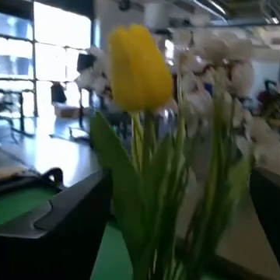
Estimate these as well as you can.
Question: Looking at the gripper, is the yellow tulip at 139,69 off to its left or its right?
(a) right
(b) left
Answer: b

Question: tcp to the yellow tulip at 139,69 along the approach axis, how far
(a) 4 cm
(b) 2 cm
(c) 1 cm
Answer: a

